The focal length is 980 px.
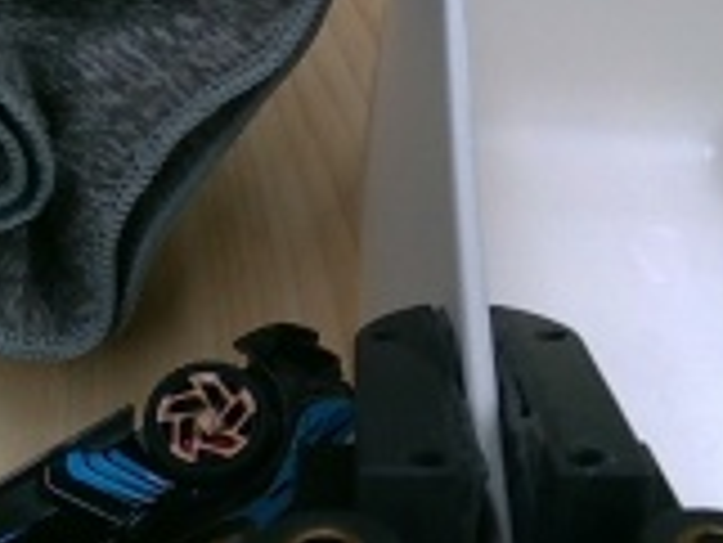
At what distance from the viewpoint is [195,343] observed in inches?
9.63

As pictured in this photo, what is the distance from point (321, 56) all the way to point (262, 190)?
0.052 metres

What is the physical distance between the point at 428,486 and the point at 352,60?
237 mm

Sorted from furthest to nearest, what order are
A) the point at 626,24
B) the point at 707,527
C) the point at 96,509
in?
the point at 626,24, the point at 96,509, the point at 707,527

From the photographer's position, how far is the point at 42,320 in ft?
0.720

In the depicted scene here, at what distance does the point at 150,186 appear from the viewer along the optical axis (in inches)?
8.37

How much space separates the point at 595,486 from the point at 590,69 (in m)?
0.222

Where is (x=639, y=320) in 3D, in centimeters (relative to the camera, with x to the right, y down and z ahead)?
(7.5, 1.4, 26.2)

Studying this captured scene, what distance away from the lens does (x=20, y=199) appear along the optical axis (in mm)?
202

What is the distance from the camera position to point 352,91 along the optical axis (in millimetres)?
292

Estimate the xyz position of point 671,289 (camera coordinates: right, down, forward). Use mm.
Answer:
(86, 5, 268)

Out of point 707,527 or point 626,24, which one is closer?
point 707,527

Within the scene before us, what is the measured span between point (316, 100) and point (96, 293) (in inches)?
3.98

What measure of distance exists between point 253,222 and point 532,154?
0.084 meters

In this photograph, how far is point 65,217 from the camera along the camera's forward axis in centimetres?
21.6

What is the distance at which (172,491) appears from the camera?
16.0cm

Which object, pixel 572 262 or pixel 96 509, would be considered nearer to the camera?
pixel 96 509

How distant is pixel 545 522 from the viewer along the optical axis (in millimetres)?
77

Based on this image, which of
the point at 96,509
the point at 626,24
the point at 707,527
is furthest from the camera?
the point at 626,24

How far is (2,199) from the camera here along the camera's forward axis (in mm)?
200

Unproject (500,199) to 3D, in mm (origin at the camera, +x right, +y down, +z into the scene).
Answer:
(39, -20, 276)

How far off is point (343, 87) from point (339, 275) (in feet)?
0.212

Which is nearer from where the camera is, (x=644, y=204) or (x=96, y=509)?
(x=96, y=509)
